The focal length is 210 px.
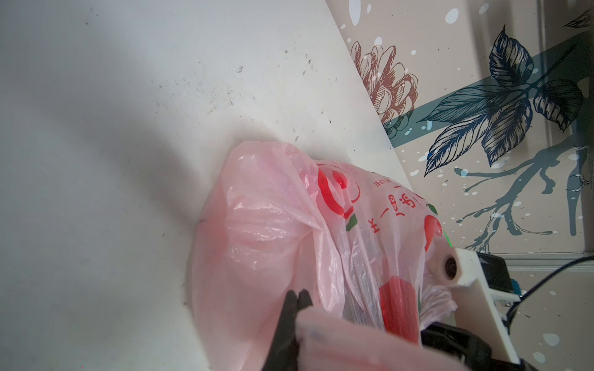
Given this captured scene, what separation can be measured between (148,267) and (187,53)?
0.162m

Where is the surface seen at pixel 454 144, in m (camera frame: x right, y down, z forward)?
(0.450, -0.096, 0.591)

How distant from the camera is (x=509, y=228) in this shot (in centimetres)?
69.8

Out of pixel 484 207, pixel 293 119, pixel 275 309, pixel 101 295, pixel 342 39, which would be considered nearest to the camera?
pixel 101 295

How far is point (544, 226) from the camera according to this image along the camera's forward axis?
651 mm

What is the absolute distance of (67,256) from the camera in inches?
4.17

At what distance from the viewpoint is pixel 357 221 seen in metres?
0.178

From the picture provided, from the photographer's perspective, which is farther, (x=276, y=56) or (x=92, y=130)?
(x=276, y=56)

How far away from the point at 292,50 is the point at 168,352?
0.345 metres

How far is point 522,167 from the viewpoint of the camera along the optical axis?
1.873 feet

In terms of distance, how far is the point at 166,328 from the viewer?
0.427 ft

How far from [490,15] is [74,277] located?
682 millimetres

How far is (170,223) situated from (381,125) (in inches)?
22.63

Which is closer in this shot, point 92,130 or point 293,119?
point 92,130

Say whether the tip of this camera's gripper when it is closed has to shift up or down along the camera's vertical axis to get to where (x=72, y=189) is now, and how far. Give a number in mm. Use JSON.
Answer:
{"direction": "up", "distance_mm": 47}

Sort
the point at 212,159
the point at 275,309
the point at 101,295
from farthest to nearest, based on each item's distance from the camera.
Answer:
1. the point at 212,159
2. the point at 275,309
3. the point at 101,295

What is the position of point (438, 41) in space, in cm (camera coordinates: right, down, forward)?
(31.7, -28.9, 46.3)

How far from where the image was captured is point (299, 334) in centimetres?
6.9

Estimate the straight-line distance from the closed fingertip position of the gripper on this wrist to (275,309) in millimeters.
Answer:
63

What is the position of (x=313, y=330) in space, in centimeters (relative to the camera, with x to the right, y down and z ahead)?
(0.6, 4.7, 7.0)

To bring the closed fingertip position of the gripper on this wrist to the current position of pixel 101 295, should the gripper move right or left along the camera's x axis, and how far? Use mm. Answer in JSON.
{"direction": "left", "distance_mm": 103}

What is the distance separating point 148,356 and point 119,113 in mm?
139

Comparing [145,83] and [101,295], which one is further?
[145,83]

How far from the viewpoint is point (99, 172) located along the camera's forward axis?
0.121 meters

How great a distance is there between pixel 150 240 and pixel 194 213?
0.102 feet

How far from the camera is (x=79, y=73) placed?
12.4 centimetres

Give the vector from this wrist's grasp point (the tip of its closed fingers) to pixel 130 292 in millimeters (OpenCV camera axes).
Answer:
(-95, 9, 27)
